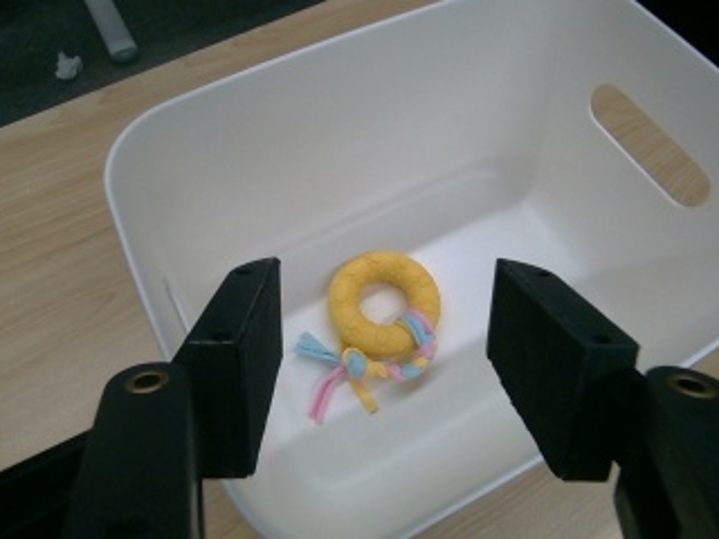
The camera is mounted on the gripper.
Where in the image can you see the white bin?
(313, 144)

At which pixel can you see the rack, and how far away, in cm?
This photo doesn't show any rack.

